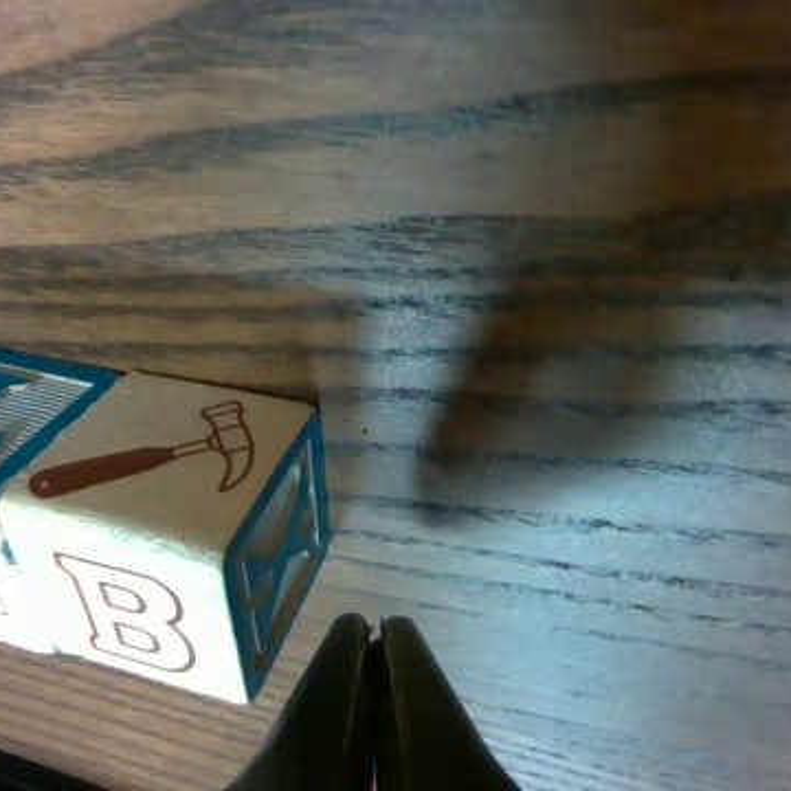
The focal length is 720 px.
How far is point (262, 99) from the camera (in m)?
0.077
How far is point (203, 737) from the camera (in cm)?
16.6
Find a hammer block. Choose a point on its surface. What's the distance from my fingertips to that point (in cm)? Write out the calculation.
Where the fingertips would meet: pixel (370, 654), depth ~ 9.5 cm
Hammer block: pixel (165, 517), depth ~ 8.2 cm
Forward = object depth - fingertip depth = 8.2 - 9.5 = -1.3 cm
Right of the fingertips ~ -2.3 cm
Down from the fingertips ~ -2.1 cm
Straight-line distance = sqrt(forward**2 + right**2 + down**2) = sqrt((-1.3)**2 + (-2.3)**2 + (-2.1)**2) = 3.4 cm
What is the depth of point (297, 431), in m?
0.094
